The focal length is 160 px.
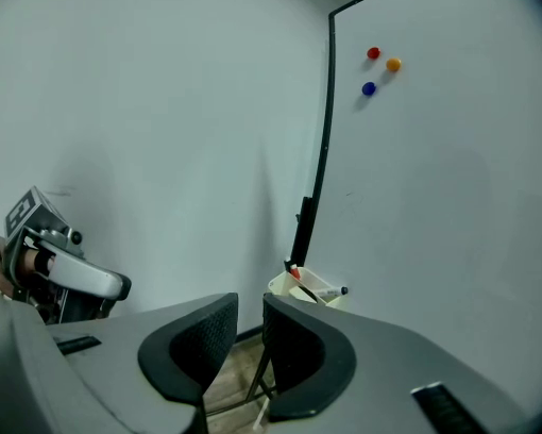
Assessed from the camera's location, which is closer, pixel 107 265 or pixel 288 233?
pixel 107 265

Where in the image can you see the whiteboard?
(445, 174)

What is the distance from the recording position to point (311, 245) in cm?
36.5

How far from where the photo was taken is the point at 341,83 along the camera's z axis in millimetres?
287

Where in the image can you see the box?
(310, 285)

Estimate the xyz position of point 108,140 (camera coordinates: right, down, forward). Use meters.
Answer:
(-0.545, -0.260, 0.355)

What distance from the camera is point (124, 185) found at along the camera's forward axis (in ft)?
1.41

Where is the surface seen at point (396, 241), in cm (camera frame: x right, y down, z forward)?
(19.8, 4.0, 22.1)

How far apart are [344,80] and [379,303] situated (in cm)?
44.9

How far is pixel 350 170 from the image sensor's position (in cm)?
29.2

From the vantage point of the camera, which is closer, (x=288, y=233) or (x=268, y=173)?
(x=268, y=173)

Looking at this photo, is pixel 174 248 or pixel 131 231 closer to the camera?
pixel 131 231

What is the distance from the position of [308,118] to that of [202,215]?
2.868 feet

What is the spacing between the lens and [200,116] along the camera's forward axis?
21.33 inches

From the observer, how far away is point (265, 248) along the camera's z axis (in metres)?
0.95

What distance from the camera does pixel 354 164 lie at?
283mm

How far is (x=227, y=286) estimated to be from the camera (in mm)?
840

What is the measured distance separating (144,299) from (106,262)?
242 millimetres

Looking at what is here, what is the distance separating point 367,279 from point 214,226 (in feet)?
2.05
